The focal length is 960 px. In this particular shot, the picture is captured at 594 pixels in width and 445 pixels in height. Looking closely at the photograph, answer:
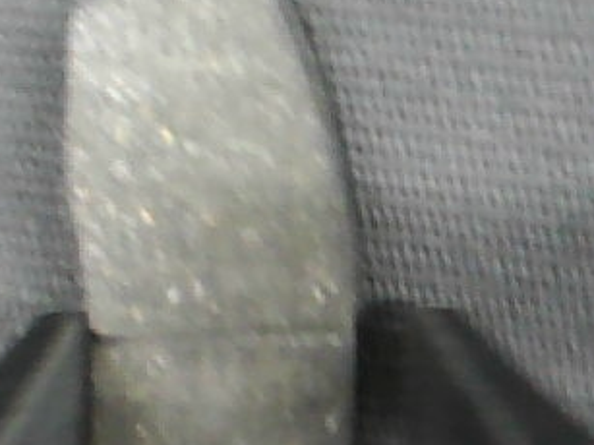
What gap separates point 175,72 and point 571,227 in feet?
0.191

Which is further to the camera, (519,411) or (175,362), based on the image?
(175,362)

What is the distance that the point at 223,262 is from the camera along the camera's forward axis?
4.50 inches

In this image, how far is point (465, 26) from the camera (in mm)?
127

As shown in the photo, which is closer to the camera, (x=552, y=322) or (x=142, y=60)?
(x=142, y=60)

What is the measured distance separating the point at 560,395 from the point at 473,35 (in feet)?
0.167

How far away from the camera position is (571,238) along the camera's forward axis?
13.2cm

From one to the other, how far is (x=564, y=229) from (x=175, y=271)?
2.12 inches

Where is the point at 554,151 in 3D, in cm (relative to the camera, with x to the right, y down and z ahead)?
(3.4, -1.0, 13.0)

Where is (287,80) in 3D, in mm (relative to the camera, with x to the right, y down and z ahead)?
(-1, -17, 114)

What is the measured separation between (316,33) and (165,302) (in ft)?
0.136

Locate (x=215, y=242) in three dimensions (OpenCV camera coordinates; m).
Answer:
(-0.010, 0.002, 0.114)

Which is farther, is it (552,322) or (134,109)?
(552,322)

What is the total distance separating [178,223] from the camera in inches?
4.48

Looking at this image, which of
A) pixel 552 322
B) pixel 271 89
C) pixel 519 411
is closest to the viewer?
pixel 519 411

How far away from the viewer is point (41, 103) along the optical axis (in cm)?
12.9

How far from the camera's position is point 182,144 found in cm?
11.3

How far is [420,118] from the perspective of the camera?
5.09 inches

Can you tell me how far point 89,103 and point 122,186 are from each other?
0.035 ft

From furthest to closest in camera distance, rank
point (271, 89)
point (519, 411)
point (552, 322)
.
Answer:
point (552, 322) → point (271, 89) → point (519, 411)

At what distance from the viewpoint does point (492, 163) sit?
5.13 inches

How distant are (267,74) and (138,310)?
3.2 cm

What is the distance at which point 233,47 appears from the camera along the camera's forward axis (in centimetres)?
11.3
